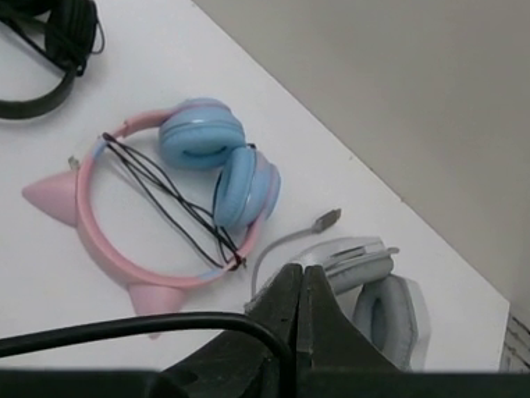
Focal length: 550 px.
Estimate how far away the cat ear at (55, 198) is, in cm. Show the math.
Physical size ≈ 4.2 cm
Edge pixels: (27, 199), (75, 198)
Apparent size = √((75 − 27)² + (199 − 198)²) = 48 px
Distance = focal length × physical size / apparent size = 550 × 4.2 / 48 = 48.1 cm
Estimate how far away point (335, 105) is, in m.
0.730
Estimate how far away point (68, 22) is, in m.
0.510
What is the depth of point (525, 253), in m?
0.761
